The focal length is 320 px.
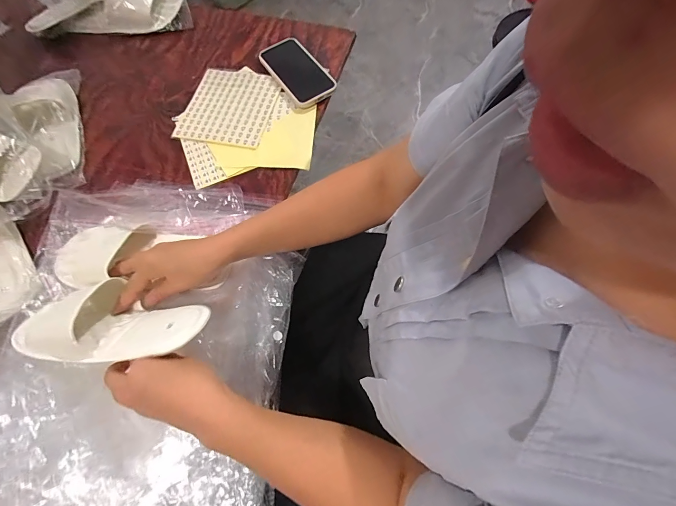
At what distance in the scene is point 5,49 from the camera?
0.653 m

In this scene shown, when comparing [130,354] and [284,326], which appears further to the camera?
[284,326]

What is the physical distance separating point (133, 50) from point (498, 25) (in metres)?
1.718

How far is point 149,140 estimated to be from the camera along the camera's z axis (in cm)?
57.7

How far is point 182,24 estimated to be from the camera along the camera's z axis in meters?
0.691

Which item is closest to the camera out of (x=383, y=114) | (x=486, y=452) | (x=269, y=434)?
(x=486, y=452)

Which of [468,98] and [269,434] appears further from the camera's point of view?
[269,434]

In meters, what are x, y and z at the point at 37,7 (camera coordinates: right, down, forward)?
(-0.645, -0.529, 0.693)

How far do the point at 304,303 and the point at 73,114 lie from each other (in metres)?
0.538

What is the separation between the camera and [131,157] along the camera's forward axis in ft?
1.835

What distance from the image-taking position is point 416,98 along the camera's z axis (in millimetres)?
1467

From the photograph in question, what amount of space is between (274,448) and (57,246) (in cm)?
43.7

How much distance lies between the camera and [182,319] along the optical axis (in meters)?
0.367

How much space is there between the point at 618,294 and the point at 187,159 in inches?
23.22

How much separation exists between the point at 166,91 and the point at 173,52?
0.371 feet

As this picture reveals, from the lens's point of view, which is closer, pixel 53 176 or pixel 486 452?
pixel 486 452

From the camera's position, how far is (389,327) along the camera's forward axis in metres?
0.282

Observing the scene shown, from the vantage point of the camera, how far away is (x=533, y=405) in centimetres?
15.1

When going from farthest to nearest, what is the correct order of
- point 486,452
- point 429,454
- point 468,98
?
point 468,98 → point 429,454 → point 486,452

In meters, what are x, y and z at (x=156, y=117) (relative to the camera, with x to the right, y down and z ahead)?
(-0.335, -0.252, 0.597)

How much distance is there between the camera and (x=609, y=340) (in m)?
0.121

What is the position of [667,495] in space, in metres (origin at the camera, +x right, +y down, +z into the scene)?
(0.110, 0.081, 0.108)

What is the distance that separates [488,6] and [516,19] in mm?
173
